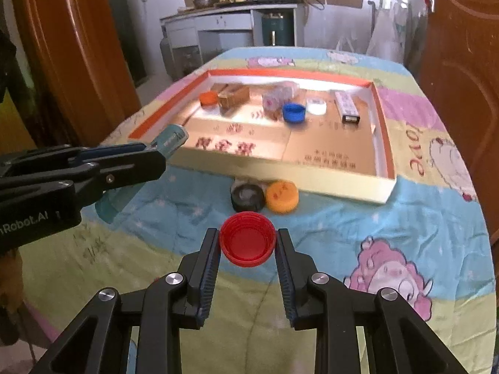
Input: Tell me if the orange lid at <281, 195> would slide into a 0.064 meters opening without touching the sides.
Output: yes
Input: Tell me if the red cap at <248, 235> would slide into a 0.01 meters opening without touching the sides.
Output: no
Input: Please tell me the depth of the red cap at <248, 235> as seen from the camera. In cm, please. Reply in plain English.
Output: The camera sees the red cap at <248, 235> at a depth of 11.9 centimeters.
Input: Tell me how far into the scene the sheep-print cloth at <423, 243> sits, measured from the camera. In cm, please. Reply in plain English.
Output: The camera is separated from the sheep-print cloth at <423, 243> by 15.1 centimeters.
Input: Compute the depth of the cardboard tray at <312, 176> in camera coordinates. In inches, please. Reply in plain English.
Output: The depth of the cardboard tray at <312, 176> is 7.6 inches.
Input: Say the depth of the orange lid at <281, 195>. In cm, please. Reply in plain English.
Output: The orange lid at <281, 195> sits 19.6 centimeters from the camera.
